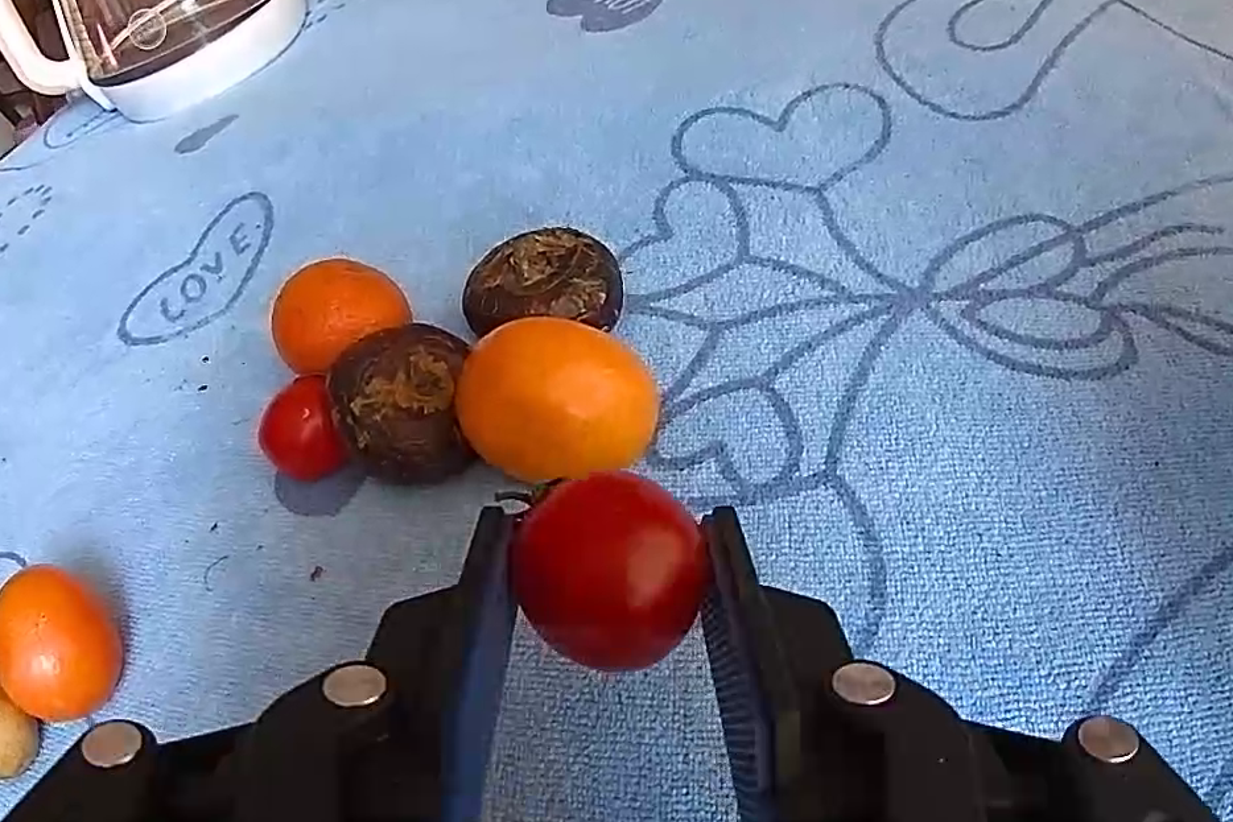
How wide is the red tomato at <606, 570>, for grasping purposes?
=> 2.8 centimetres
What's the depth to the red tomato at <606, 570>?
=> 10.6 centimetres
